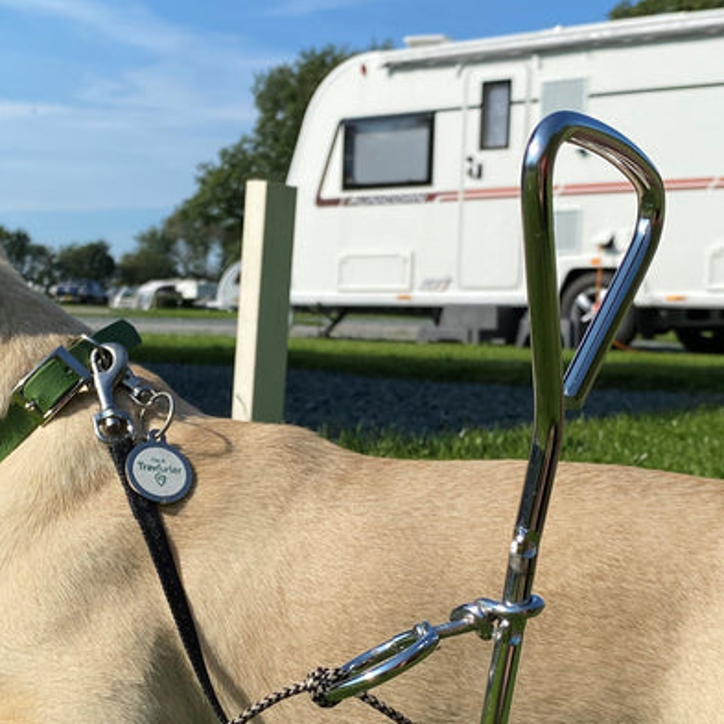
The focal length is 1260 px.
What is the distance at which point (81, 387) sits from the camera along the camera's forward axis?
8.34 ft

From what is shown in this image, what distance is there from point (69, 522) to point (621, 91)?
53.7ft

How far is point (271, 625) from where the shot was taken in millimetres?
2333

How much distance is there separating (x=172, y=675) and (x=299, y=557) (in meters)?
0.33

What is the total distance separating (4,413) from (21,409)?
39 millimetres

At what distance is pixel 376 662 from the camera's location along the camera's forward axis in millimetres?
1397

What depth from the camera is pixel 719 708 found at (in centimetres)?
225

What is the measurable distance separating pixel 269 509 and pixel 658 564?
2.42 ft

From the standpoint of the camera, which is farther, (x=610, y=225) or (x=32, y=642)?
(x=610, y=225)

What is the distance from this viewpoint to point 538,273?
1.10 m

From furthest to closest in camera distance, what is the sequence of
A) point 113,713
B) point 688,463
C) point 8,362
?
point 688,463 > point 8,362 > point 113,713

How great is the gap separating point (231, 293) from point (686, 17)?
63.0 feet

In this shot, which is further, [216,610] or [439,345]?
[439,345]

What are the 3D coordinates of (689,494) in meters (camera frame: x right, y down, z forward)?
(0.64, 0.26, 2.53)

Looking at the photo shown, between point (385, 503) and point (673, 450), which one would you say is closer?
point (385, 503)

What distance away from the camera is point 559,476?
8.48 feet

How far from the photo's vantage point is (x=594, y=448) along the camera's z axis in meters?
7.28

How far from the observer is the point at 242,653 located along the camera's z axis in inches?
91.1

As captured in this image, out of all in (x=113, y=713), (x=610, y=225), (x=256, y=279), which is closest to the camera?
(x=113, y=713)

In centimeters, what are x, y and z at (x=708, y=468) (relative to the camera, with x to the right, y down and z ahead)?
(178, 56, 673)

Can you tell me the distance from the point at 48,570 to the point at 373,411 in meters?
7.21

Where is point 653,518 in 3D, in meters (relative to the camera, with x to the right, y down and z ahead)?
(0.55, 0.30, 2.43)

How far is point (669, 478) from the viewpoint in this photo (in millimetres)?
2624
